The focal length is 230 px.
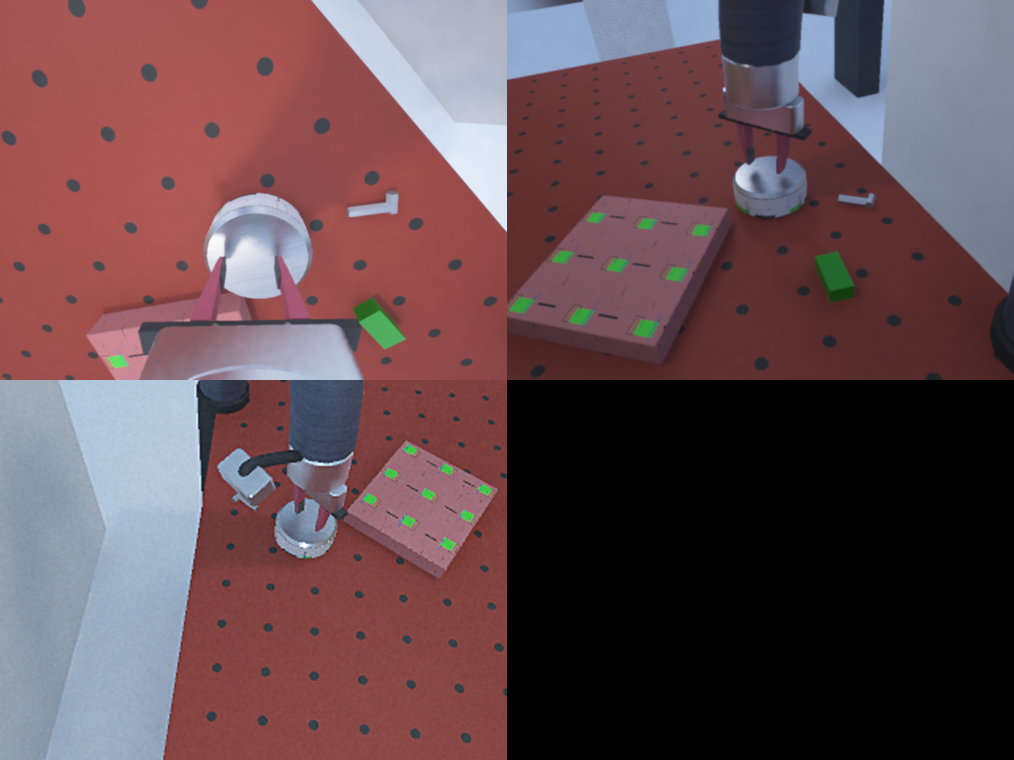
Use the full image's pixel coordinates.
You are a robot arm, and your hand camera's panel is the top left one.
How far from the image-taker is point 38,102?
0.577ft

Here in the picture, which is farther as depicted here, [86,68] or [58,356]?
[58,356]

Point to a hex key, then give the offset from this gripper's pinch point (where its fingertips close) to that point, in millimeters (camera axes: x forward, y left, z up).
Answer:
(377, 206), offset (19, -103, 39)

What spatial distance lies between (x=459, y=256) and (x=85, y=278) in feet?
1.18

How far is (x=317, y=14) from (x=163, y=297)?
0.915 ft

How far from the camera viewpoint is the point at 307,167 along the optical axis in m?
0.18

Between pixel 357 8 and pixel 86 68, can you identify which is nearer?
pixel 86 68

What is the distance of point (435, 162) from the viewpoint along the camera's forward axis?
177 mm

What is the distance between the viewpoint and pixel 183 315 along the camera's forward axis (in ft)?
0.71

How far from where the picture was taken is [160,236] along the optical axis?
8.30 inches

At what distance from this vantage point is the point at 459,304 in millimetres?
221

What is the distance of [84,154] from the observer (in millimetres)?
188

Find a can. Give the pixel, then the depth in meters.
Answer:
(257, 243), 0.168 meters

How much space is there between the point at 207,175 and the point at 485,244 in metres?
0.25

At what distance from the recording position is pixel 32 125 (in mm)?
182

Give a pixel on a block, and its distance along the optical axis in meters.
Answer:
(378, 324), 0.214 meters

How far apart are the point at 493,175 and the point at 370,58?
0.65 metres

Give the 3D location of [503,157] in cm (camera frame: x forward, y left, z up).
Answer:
(83.0, -91.7, 12.1)

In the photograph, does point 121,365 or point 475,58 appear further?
point 475,58

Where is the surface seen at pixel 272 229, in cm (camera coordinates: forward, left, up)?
(16.4, -1.3, -2.8)
